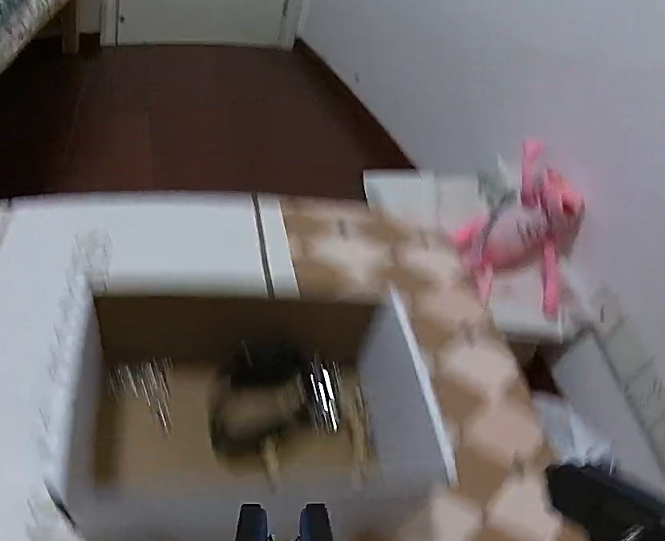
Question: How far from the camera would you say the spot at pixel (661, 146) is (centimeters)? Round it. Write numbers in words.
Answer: Sixty-eight centimetres.

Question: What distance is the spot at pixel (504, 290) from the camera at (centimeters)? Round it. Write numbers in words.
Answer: Ninety centimetres.

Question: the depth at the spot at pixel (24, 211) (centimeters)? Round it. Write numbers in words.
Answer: Thirty-seven centimetres.

